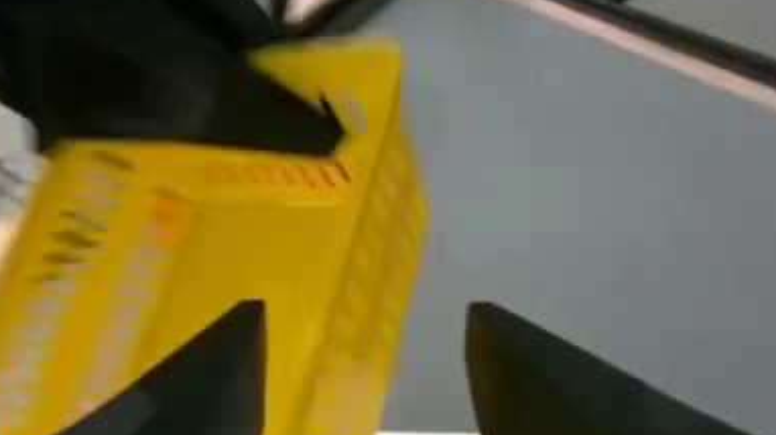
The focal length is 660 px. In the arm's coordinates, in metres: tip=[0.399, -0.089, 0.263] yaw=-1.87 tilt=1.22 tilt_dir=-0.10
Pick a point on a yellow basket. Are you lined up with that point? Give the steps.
Yellow basket: at (173, 228)
Where the gripper would land if lowered straight down: below the image
Gap right in the image ≈ -0.067 m
Gap up in the image ≈ 0.072 m
Image right, in the arm's axes = (cos(yaw), sin(yaw)) = (cos(-1.87), sin(-1.87)) = (-0.295, -0.956)
Image up, in the arm's axes = (-sin(yaw), cos(yaw)) = (0.956, -0.295)
Move = gap right · image right + gap up · image up = -0.067 · (-0.295, -0.956) + 0.072 · (0.956, -0.295) = (0.089, 0.043) m
Goal = tip + move = (0.399, -0.089) + (0.089, 0.043) = (0.488, -0.046) m
Length of the move = √(0.089² + 0.043²) = 0.099 m
Lined up (within 0.02 m)? 0.099 ≥ 0.02, so no
